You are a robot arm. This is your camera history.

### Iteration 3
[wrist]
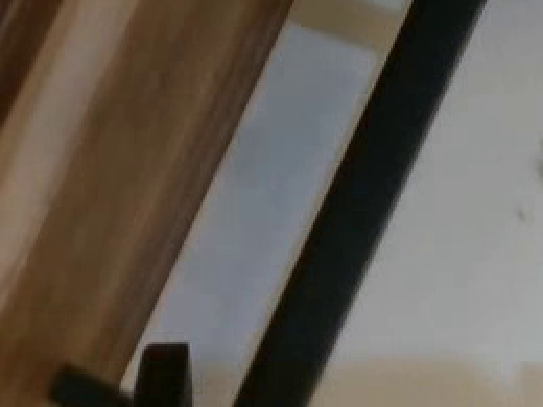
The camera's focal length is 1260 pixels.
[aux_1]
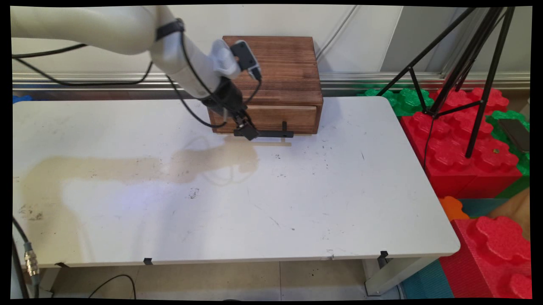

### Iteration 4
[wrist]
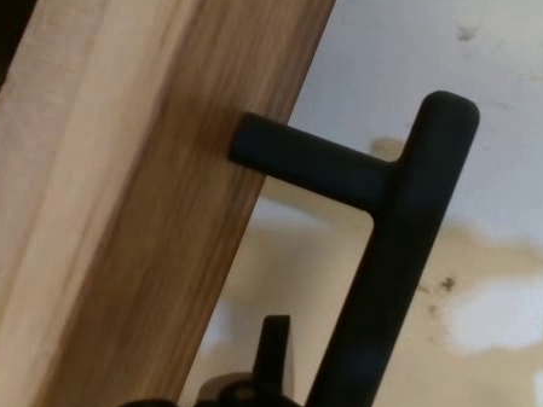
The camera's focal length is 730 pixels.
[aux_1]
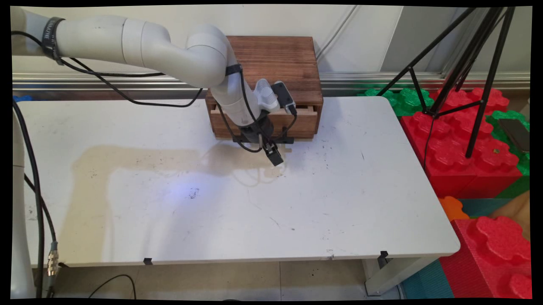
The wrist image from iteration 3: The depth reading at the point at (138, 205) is 0.30 meters.
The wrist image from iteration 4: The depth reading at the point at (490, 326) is 0.23 meters.
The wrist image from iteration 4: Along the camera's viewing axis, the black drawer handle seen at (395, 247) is 0.17 meters out.
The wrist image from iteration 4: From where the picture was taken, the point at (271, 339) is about 0.16 meters away.
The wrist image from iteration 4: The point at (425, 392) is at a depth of 0.23 meters.
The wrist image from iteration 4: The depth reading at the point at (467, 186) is 0.24 meters.
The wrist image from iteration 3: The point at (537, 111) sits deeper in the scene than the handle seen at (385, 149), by 0.07 meters.
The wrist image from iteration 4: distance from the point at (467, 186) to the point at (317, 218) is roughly 0.05 meters
